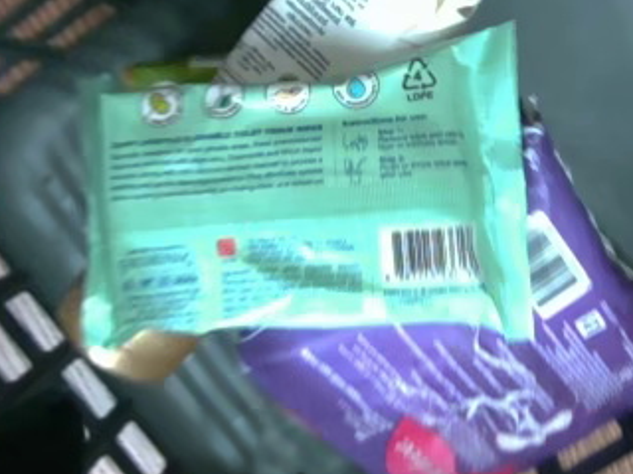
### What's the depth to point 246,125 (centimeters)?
Point 246,125 sits about 18.2 centimetres away.

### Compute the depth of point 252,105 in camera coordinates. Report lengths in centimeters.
Roughly 18.2 centimetres from the viewpoint.

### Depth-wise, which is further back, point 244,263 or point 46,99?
The farther one is point 46,99.

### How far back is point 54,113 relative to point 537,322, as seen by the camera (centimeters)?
Something like 8.1 centimetres.

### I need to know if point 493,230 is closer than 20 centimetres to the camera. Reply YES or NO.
YES.

